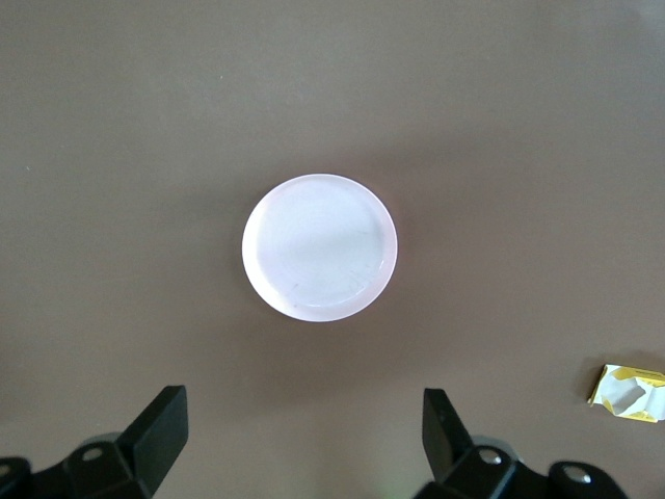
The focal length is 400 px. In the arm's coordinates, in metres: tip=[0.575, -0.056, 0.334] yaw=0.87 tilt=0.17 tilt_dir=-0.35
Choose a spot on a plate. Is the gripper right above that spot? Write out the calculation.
Plate: pixel (319, 238)
Where the gripper would land: (306, 225)
Error right in the picture ≈ 0.016 m
Error up in the picture ≈ -0.017 m
Picture right, in the arm's axes = (cos(yaw), sin(yaw)) = (cos(0.87), sin(0.87)) = (0.645, 0.764)
Picture up, in the arm's axes = (-sin(yaw), cos(yaw)) = (-0.764, 0.645)
Move = error right × picture right + error up × picture up = 0.016 × (0.645, 0.764) + (-0.017) × (-0.764, 0.645) = (0.023, 0.001) m
New position = tip + move = (0.575, -0.056) + (0.023, 0.001) = (0.598, -0.055) m
Length of the move = √(0.023² + 0.001²) = 0.023 m
Lined up (within 0.02 m)? 0.023 ≥ 0.02, so no
